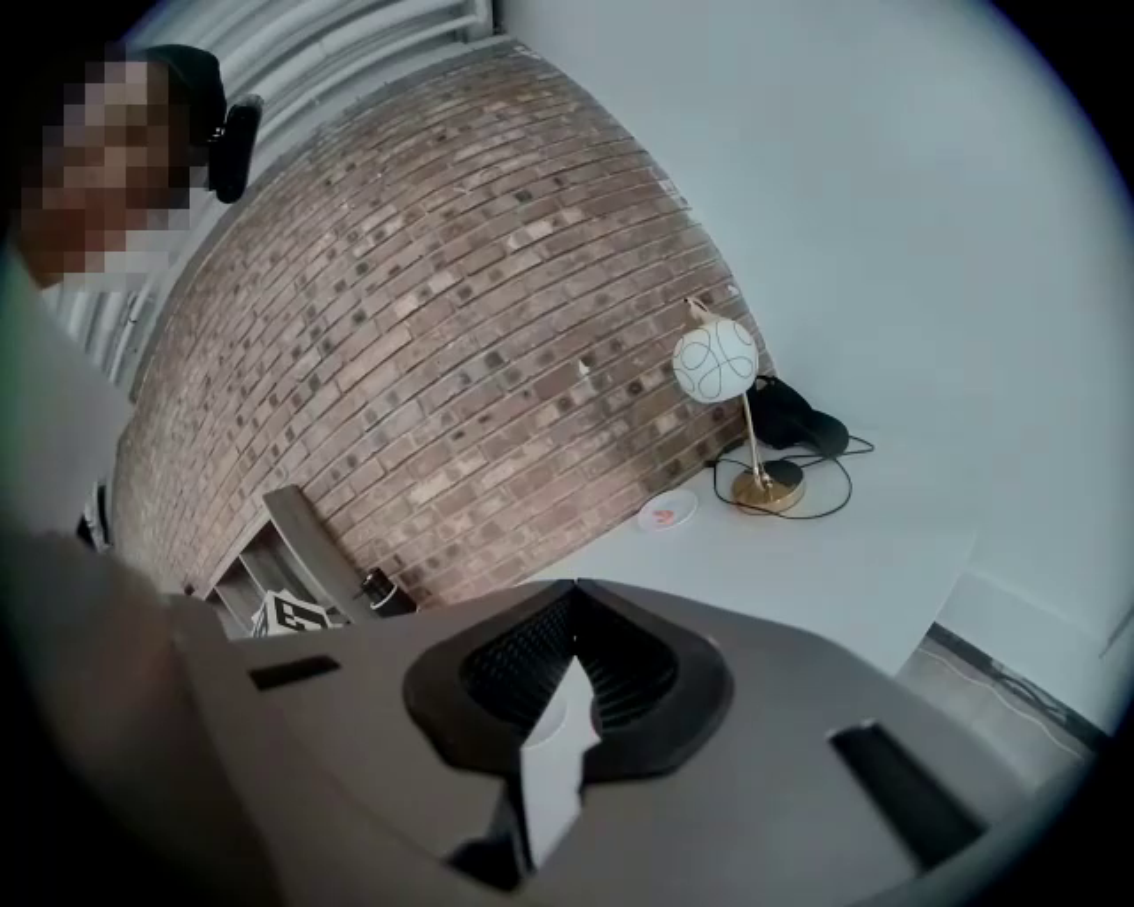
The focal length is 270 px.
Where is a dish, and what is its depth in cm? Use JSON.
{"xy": [668, 512], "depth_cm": 61.1}
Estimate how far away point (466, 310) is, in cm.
56.3
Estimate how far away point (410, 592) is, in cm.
64.9
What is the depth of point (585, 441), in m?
0.65
